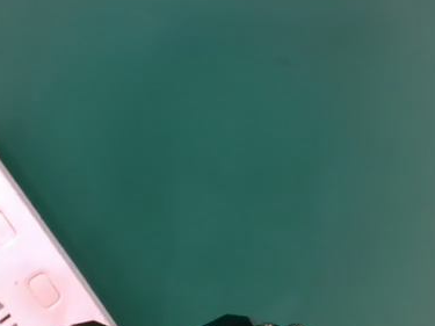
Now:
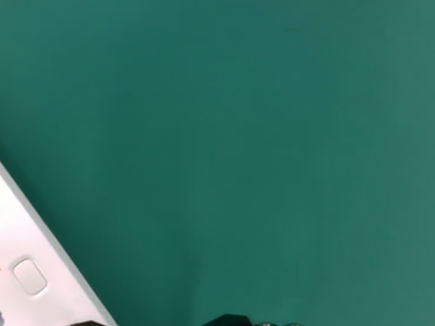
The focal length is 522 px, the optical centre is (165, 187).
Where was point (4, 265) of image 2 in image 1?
[20, 279]
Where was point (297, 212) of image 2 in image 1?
[297, 230]
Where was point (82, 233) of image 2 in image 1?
[93, 250]
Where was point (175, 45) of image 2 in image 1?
[180, 75]
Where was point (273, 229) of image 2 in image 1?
[274, 245]
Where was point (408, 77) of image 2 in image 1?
[399, 101]
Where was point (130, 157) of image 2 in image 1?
[138, 178]
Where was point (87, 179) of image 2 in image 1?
[98, 199]
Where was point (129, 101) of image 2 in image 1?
[137, 126]
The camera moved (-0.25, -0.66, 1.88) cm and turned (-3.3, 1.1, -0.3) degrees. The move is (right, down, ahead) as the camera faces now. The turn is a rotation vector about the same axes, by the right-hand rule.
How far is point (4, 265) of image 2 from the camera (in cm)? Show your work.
Match in image 1: (20, 279)
Lens distortion: small
Without the rotation = (20, 279) rotated by (3.3, -1.1, 0.3) degrees = (10, 248)
Disparity in y = 248 - 265 = -17 px
Pixels from centre = 248 - 187 = 61 px
Depth = (focal length * move down - pixels from centre * move ahead) / disparity = (522 * (-0.66) - 61 * 1.88) / (-17) = (-344.52 - 114.68) / (-17) = -459.2 / (-17) = 27.0 cm
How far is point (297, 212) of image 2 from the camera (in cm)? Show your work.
Match in image 1: (297, 230)
Lens distortion: small
Without the rotation = (297, 230) rotated by (3.3, -1.1, 0.3) degrees = (286, 200)
Disparity in y = 200 - 212 = -12 px
Pixels from centre = 200 - 187 = 13 px
Depth = (focal length * move down - pixels from centre * move ahead) / disparity = (522 * (-0.66) - 13 * 1.88) / (-12) = (-344.52 - 24.44) / (-12) = -368.96 / (-12) = 30.7 cm
